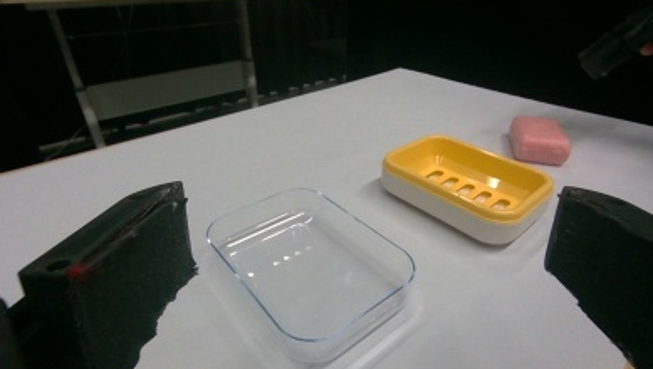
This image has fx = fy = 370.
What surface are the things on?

A white tabletop

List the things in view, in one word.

Soapware

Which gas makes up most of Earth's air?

Nitrogen

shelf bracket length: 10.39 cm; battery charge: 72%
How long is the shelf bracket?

10.39 cm

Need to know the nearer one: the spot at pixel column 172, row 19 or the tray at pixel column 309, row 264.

the tray at pixel column 309, row 264

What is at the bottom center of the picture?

It is a clear, rectangular plastic container.

